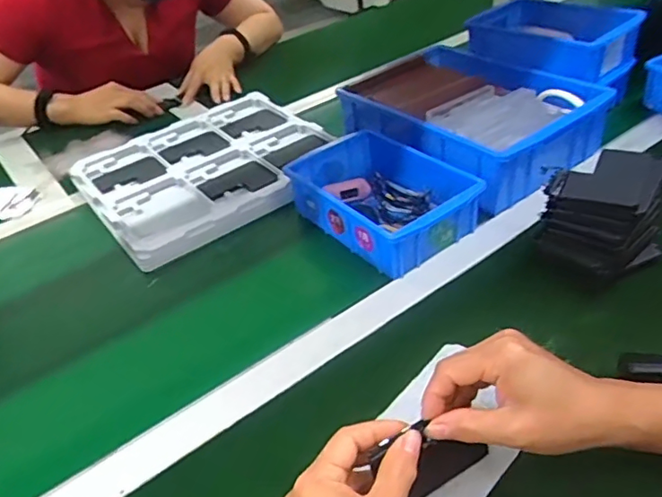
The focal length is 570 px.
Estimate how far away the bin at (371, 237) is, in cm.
65.7
